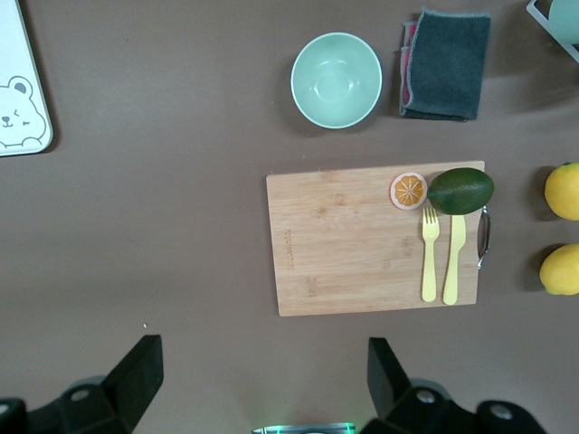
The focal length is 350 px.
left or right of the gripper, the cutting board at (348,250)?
Should be right.
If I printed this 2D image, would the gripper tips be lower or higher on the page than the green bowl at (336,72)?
The gripper tips are lower in the 2D image.
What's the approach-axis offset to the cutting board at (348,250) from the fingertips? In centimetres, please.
It's 39.3 cm.
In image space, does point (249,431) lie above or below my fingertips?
In the picture, point (249,431) is below the fingertips.
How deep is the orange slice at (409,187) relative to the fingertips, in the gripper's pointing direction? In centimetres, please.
That'd be 37.3 cm.
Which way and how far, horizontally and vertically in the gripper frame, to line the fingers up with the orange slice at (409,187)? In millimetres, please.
In the end effector's frame, pointing the fingers straight at the orange slice at (409,187) calls for a shift of 192 mm to the right and 64 mm up.
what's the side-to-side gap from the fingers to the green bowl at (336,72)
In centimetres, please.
Something like 7.8 cm to the right.
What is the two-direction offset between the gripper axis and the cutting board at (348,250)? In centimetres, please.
In the gripper's frame, pointing the fingers straight at the cutting board at (348,250) calls for a shift of 10.5 cm to the right and 3.8 cm down.
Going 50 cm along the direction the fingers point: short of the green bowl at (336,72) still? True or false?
False
